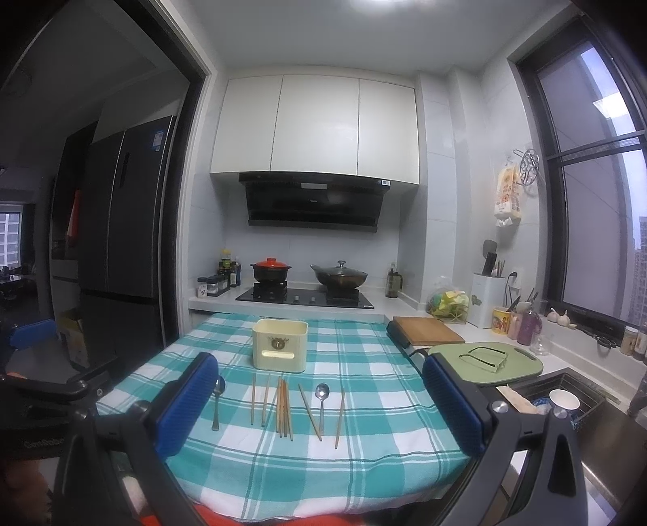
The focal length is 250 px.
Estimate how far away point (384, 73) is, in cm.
119.0
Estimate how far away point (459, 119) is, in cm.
104.1
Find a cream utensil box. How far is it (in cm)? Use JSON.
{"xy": [279, 342], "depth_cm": 68.3}
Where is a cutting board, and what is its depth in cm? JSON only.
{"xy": [421, 331], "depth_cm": 87.8}
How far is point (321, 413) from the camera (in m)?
0.512
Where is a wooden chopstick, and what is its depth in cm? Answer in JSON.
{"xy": [299, 384], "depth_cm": 63.2}
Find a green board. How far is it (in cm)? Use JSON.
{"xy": [486, 362], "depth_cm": 54.4}
